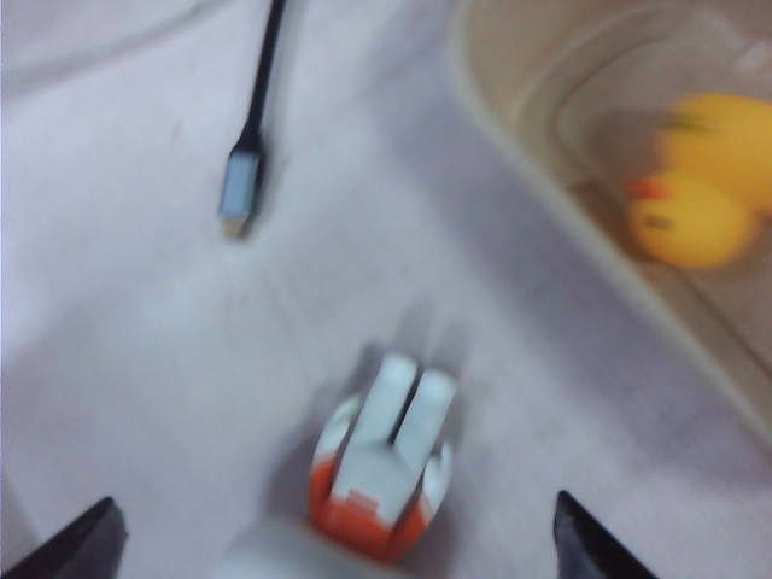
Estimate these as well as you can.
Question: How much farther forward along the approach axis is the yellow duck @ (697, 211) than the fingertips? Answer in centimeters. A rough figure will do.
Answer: 7 cm.

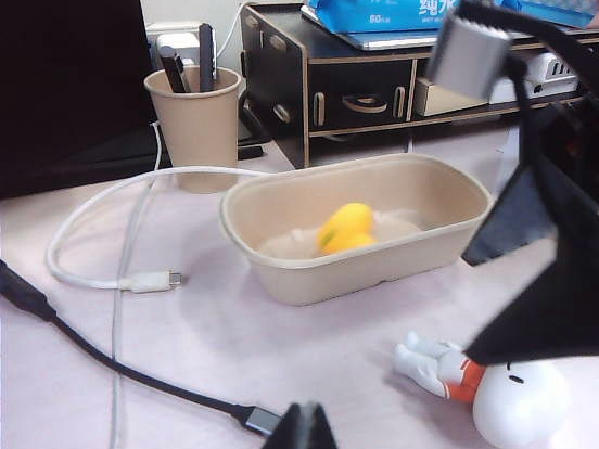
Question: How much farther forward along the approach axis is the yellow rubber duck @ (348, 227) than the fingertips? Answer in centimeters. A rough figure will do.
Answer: 23 cm.

